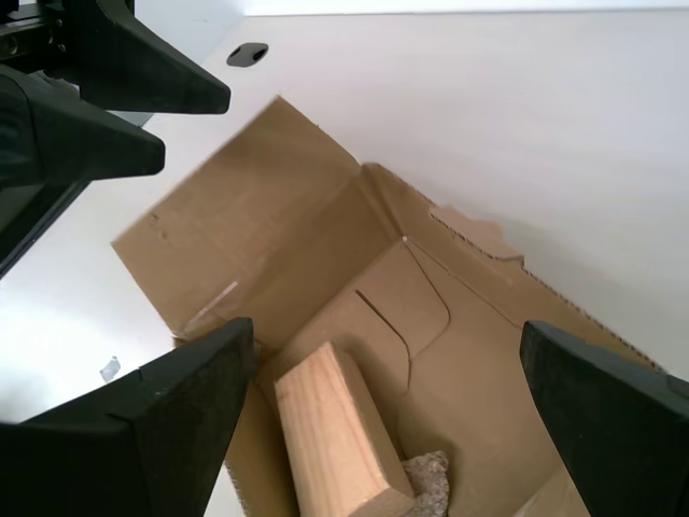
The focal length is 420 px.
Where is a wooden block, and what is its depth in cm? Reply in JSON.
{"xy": [348, 474], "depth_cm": 24.7}
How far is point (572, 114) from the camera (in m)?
0.40
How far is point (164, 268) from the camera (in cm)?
28.6
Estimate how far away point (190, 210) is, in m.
0.28
